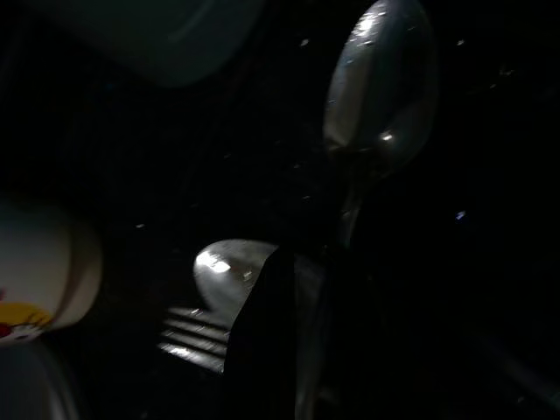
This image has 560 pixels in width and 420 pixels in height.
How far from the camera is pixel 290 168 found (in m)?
0.150

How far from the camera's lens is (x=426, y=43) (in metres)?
0.104

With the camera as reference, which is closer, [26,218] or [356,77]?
[356,77]

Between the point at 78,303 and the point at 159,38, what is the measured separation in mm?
146

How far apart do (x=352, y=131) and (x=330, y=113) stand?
0.010 meters

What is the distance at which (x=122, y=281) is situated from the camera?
195mm

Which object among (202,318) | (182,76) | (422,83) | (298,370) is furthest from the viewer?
(182,76)

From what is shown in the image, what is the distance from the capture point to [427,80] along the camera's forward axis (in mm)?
105

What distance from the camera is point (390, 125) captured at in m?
0.109

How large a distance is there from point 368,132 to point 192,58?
109 millimetres

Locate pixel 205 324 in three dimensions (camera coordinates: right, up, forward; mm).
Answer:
(-30, -46, 140)

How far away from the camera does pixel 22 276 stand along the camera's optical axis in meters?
0.163

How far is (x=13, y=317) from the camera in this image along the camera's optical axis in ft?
0.535

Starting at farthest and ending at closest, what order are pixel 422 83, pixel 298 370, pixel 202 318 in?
pixel 202 318 → pixel 422 83 → pixel 298 370

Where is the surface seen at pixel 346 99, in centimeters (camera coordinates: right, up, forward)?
(2.0, 3.5, 11.1)

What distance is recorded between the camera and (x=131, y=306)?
0.187 metres

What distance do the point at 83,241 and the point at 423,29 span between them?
19.4cm

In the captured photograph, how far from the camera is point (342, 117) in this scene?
0.369 feet

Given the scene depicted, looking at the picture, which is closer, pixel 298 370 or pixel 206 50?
pixel 298 370

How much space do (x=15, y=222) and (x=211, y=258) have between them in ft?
0.340

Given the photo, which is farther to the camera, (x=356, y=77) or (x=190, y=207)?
(x=190, y=207)

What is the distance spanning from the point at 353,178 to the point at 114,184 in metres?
0.162

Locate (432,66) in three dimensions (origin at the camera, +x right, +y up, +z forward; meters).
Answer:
(0.045, 0.042, 0.104)
